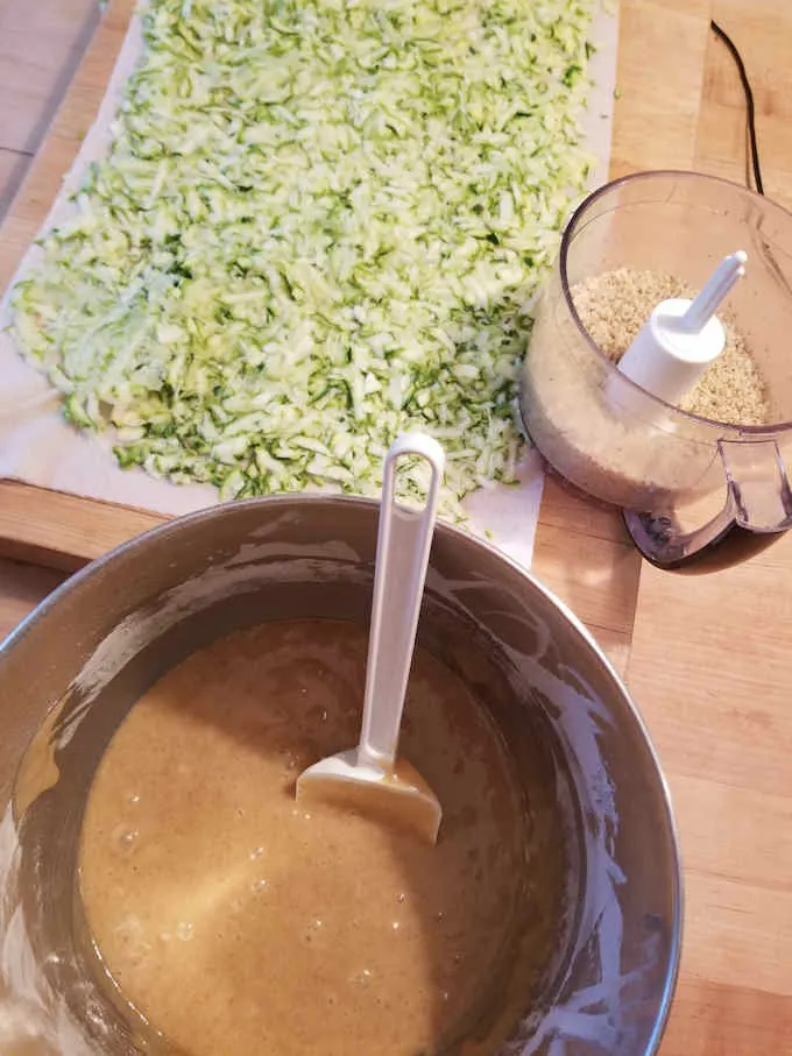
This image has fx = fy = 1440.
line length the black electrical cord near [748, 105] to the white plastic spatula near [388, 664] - 50.2 cm
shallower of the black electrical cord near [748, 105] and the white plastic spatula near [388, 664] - the white plastic spatula
